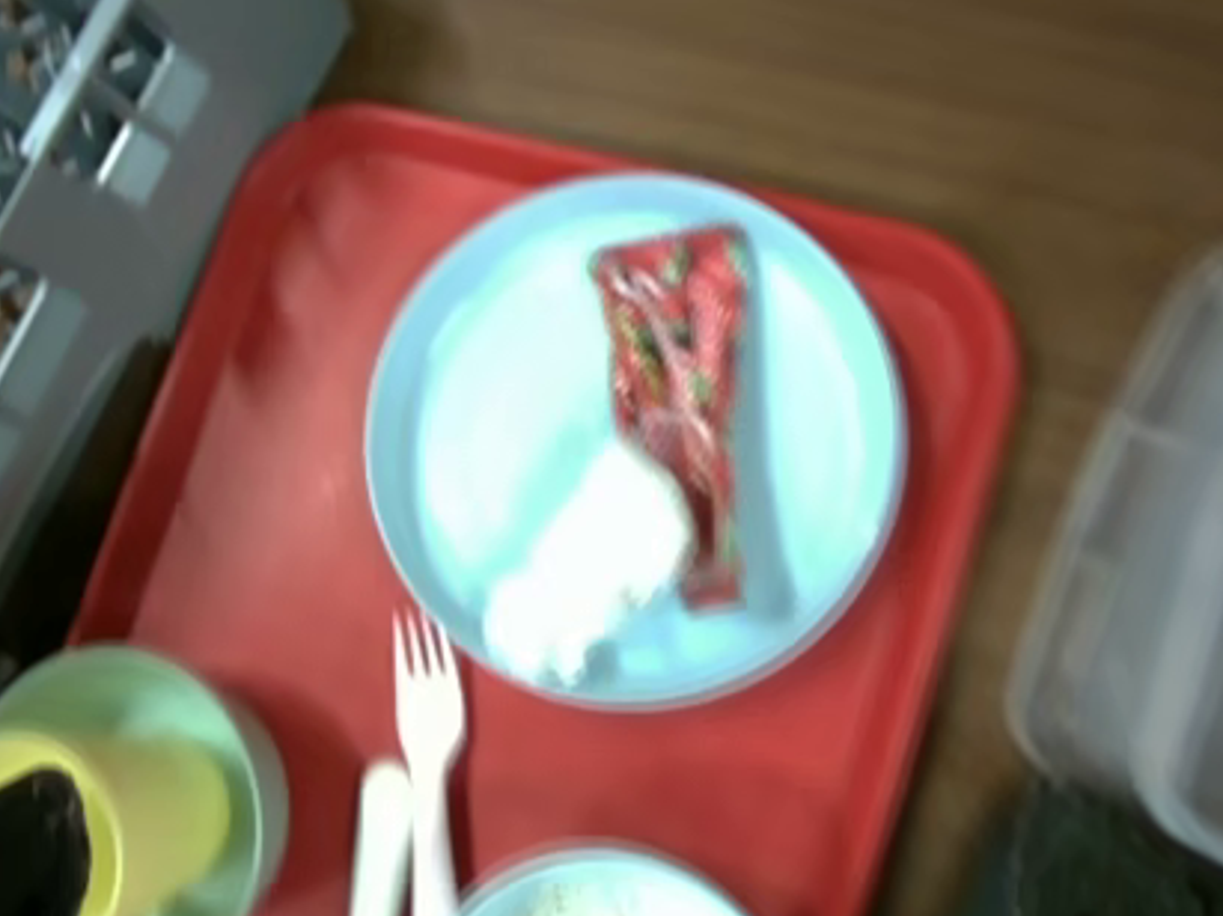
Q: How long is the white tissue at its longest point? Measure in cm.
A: 8.7 centimeters.
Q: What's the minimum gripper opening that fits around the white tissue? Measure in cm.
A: 4.3 centimeters.
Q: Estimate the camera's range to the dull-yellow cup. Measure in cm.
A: 29.7 centimeters.
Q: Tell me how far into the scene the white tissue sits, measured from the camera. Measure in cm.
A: 32.3 centimeters.
